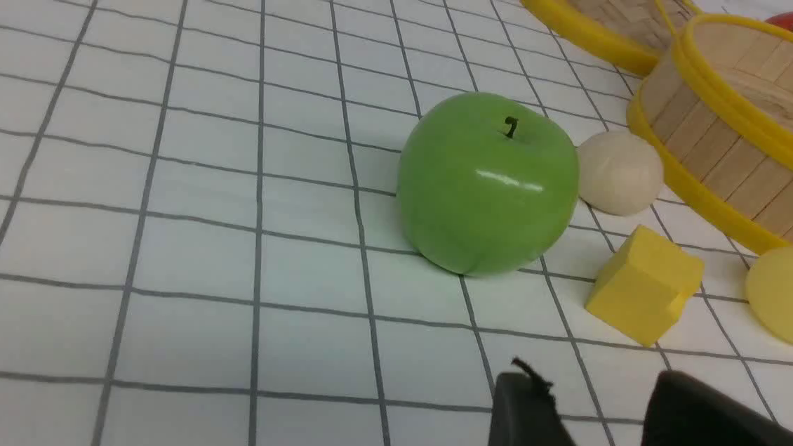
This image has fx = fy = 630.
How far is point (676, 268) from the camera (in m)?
0.28
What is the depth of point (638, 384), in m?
0.27
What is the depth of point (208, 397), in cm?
20.6
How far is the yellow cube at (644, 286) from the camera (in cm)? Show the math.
Actual span ≈ 4.7 cm
Edges: (618, 329), (672, 243)
Span in pixels = √((672 − 618)² + (329 − 243)²) = 102 px
Distance = focal length × actual span / span in pixels = 630 × 4.7 / 102 = 29.0 cm
